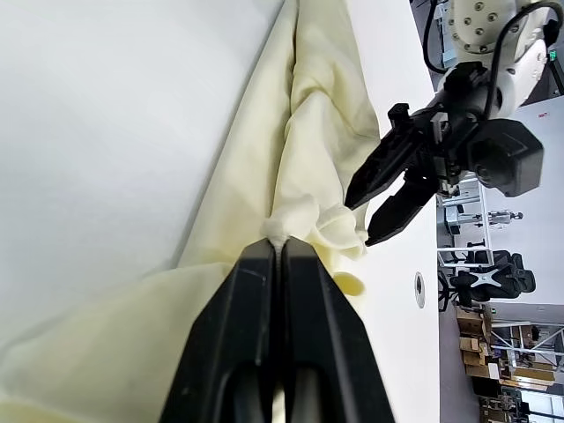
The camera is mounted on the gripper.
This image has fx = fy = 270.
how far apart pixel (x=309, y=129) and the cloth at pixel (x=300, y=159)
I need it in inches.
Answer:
1.2 inches
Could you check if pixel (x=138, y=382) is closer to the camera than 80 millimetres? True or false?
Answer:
false
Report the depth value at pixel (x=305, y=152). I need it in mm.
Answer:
197 millimetres
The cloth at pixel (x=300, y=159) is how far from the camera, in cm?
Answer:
19.3 centimetres
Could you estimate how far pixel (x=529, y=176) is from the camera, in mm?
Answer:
188 millimetres
